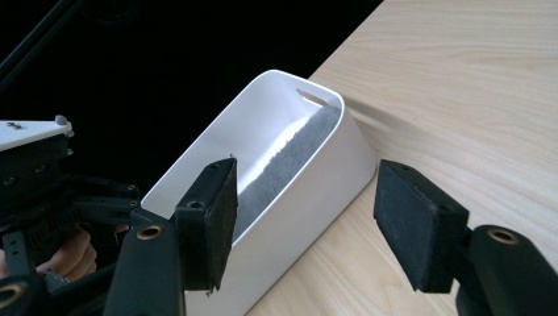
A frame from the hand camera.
Okay, the spot at column 477, row 133 versus the spot at column 402, row 74: which one's closer to the camera?
The spot at column 477, row 133.

Depth-wise, the spot at column 488, row 195 or the spot at column 432, row 162: which comes first?
The spot at column 488, row 195.

Please report the distance between the lens and the spot at column 494, row 298. Report lengths in millimeters.
52 millimeters.

The spot at column 479, row 252 is how far from the camera? Report lengths in millimeters.
62 millimeters.

Please tell me the depth of the spot at column 308, row 144 as seen from the camera. Report lengths in millimeters.
293 millimeters.

